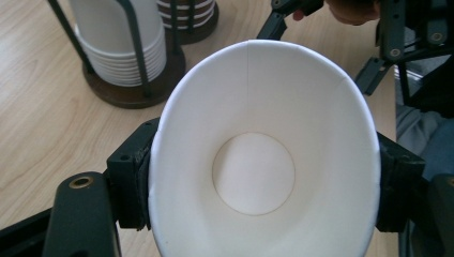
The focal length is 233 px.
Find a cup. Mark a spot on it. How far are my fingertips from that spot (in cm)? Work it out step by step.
Where the fingertips would meet: pixel (247, 132), depth ≈ 11.2 cm
Cup: pixel (257, 161), depth ≈ 13.4 cm
Ahead = object depth - fingertip depth = 13.4 - 11.2 = 2.2 cm
Right of the fingertips ≈ 0.8 cm
Down from the fingertips ≈ 1.7 cm
Straight-line distance = √(ahead² + right² + down²) = √(2.2² + 0.8² + 1.7²) = 2.9 cm
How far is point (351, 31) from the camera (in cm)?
35.5
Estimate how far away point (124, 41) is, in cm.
18.9
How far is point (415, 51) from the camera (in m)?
0.15
